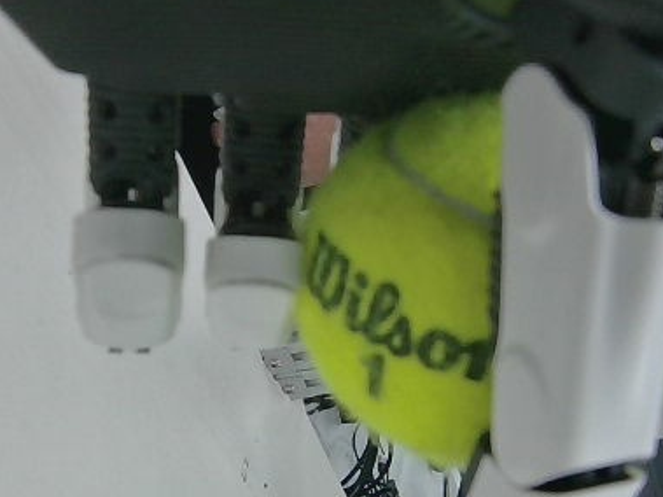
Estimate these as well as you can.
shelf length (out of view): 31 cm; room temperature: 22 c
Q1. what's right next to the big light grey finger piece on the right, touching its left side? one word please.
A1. ball

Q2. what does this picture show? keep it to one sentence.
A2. it's a close-up of a robotic hand gripping a bright yellow-green tennis ball.

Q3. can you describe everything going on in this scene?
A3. a robot hand with black and light grey fingers is holding a yellow-green tennis ball with dark lettering on it. behind it there's a pale, plain surface on the left, and some tangled dark cables show near the bottom.

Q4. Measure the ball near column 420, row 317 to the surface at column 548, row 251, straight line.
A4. 23 millimeters

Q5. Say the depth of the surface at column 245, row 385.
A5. 627 millimeters

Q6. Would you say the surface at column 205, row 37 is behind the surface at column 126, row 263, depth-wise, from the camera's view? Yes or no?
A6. no

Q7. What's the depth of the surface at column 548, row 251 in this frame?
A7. 74 millimeters

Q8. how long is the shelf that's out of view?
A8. the shelf is 31 cm long.

